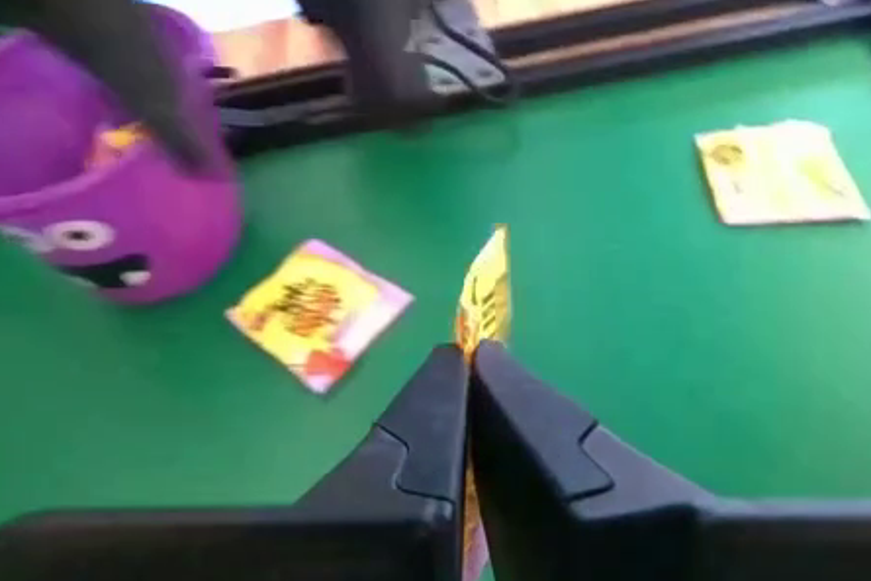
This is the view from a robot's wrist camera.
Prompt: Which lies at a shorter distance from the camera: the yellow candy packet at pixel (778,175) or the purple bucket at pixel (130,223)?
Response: the purple bucket

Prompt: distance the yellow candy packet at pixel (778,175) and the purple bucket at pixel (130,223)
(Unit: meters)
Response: 0.385 m

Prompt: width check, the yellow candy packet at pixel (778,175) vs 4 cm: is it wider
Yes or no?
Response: yes

